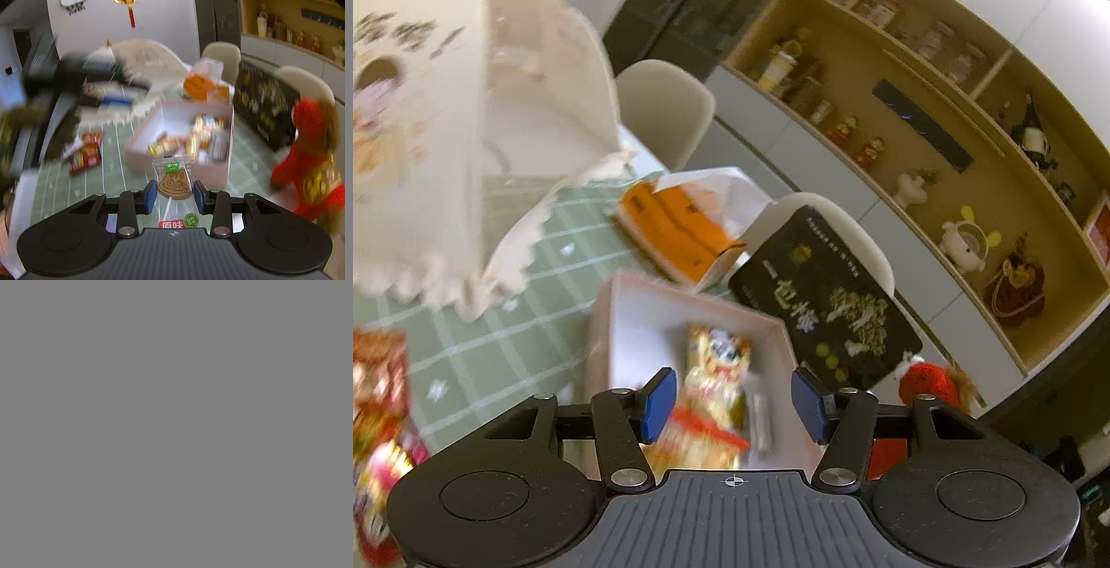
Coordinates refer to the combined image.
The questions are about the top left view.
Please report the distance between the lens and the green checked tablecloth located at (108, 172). 34.6 centimeters
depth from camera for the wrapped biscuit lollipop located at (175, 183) 13.4 centimeters
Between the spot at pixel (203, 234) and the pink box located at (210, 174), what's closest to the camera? the spot at pixel (203, 234)
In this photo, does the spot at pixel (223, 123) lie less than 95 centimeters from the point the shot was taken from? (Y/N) Y
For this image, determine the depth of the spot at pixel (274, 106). 30.5 centimeters
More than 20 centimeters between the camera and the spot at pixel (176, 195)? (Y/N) N
